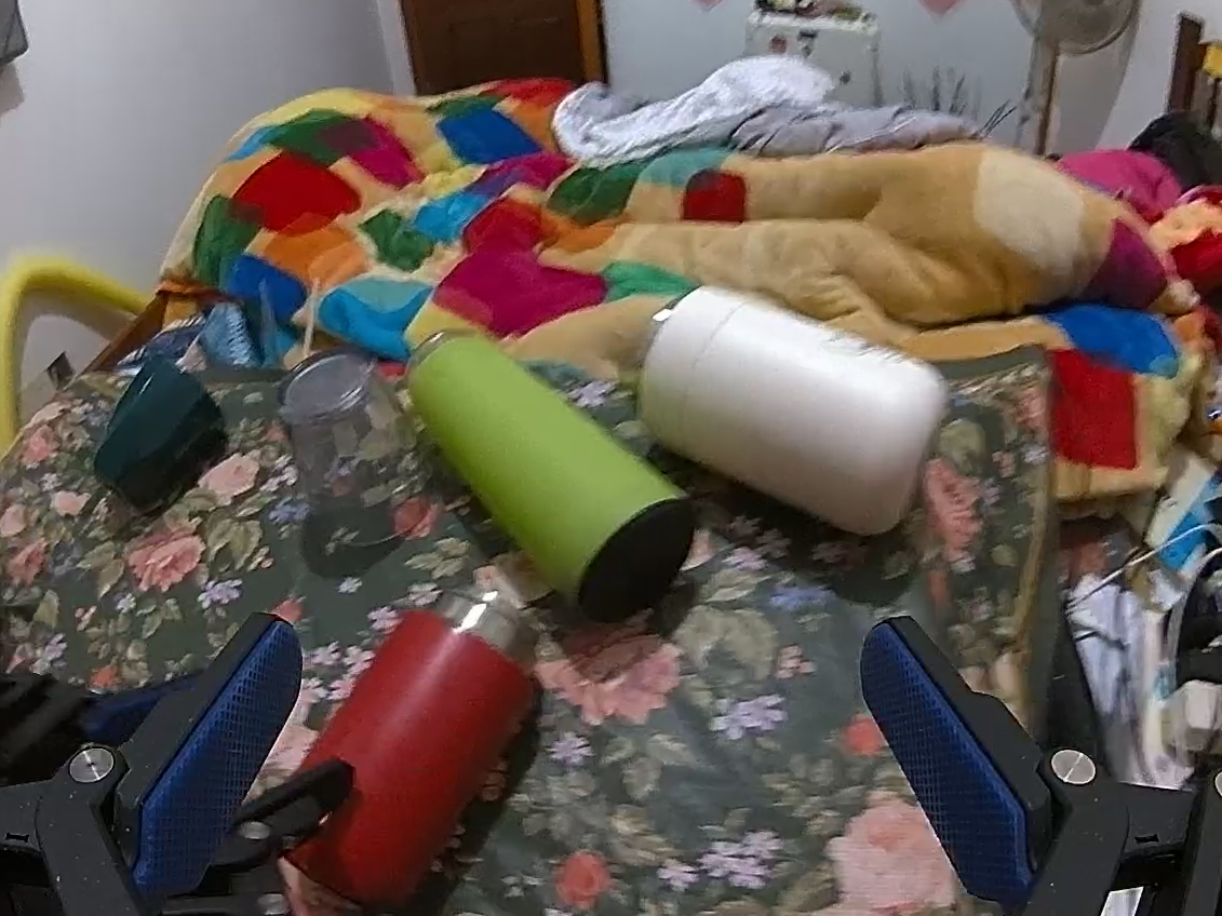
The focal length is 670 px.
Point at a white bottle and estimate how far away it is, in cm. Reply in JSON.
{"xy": [820, 417], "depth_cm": 26.6}
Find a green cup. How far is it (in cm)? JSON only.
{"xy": [604, 529], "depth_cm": 25.1}
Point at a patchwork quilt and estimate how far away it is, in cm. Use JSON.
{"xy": [376, 221], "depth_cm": 80.2}
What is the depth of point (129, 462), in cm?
34.9
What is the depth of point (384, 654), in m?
0.231
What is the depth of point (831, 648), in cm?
26.4
